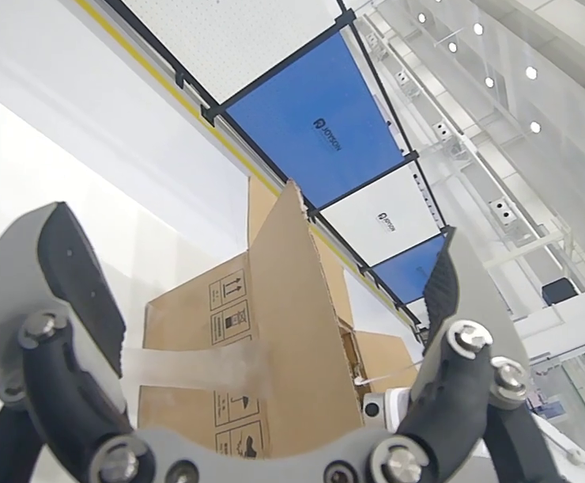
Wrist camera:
farther from camera: point (232, 58) than the box seen at (208, 318)? Write 1 for yes and 0 for no.
1
farther from camera: point (135, 92) than point (335, 176)? Write 1 for yes and 0 for no.
0
farther from camera: point (575, 307) than point (270, 88)? Write 1 for yes and 0 for no.
1
